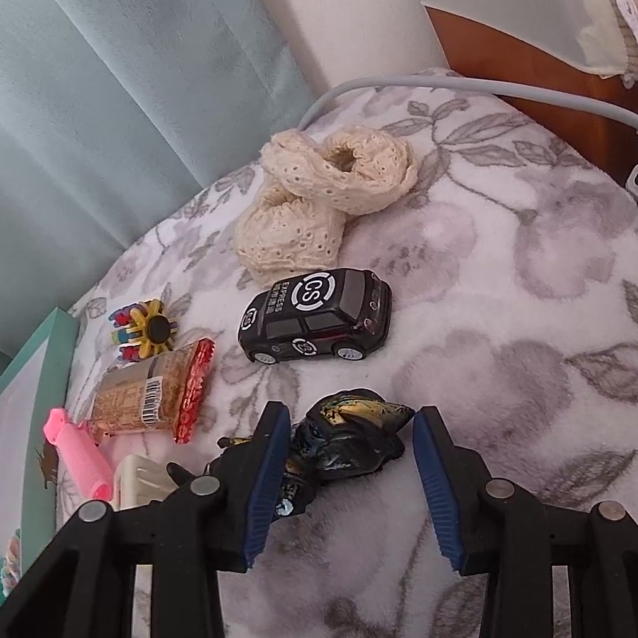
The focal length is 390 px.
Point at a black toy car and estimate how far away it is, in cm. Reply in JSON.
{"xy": [327, 310], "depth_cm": 13.8}
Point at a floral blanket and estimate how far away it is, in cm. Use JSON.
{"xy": [572, 351], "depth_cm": 11.1}
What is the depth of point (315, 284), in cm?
14.6
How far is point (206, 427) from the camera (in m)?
0.169
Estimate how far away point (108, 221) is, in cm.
30.4
